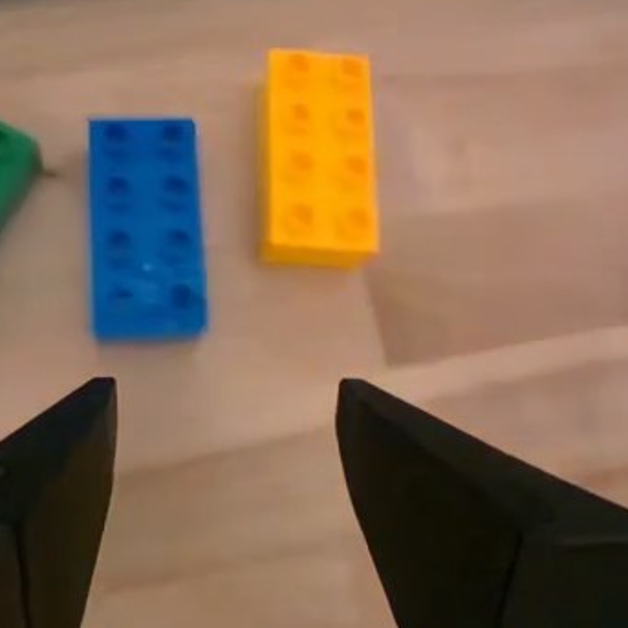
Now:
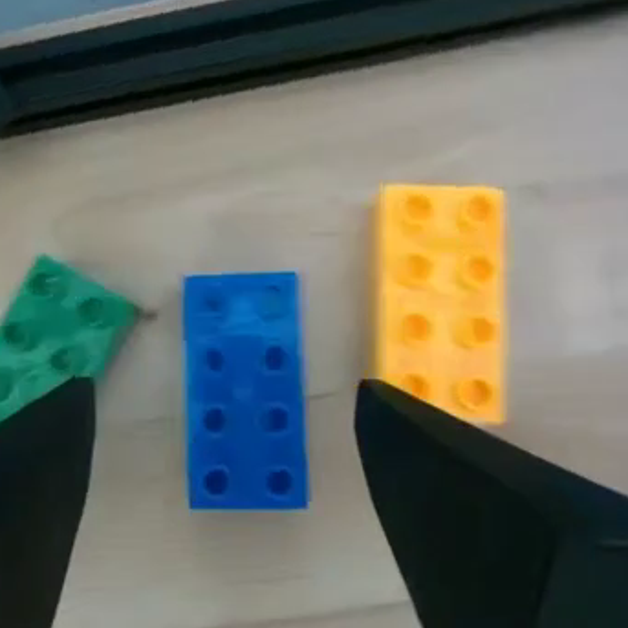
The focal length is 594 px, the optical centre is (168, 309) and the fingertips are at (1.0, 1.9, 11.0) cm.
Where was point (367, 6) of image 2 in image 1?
out of view
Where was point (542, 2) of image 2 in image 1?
out of view
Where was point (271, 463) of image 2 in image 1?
[174, 279]
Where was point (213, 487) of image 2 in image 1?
[117, 302]
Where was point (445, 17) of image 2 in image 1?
out of view
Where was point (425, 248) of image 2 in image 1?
[307, 99]
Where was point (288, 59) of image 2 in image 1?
out of view
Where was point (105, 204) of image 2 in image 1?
[3, 71]
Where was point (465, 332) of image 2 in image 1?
[344, 168]
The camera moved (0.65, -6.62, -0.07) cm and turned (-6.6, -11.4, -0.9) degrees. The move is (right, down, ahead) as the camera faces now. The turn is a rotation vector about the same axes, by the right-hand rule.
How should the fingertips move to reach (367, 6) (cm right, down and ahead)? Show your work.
Match in image 1: out of view, so can't triangulate
Depth by eye ≈ 17.8 cm
Right of the camera = (x − centre x) × depth / focal length = (367 − 168) × 17.8 / 594 = 6.0 cm
Down from the camera = (y − centre y) × depth / focal length = (6 − 309) × 17.8 / 594 = -9.1 cm
Offset = (right, down, depth) − fingertips = (6.0, -9.1, 17.8) − (1.0, 1.9, 11.0) = (5.0, -11.0, 6.8) cm
Would closing now pinch that exact spot? no
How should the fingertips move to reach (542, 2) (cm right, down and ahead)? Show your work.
Match in image 1: out of view, so can't triangulate
Depth by eye ≈ 17.4 cm
Right of the camera ≈ 11.1 cm
Down from the camera ≈ -9.1 cm
Offset = (right, down, depth) − fingertips = (11.1, -9.1, 17.4) − (1.0, 1.9, 11.0) = (10.1, -11.0, 6.4) cm
Would closing now pinch that exact spot? no
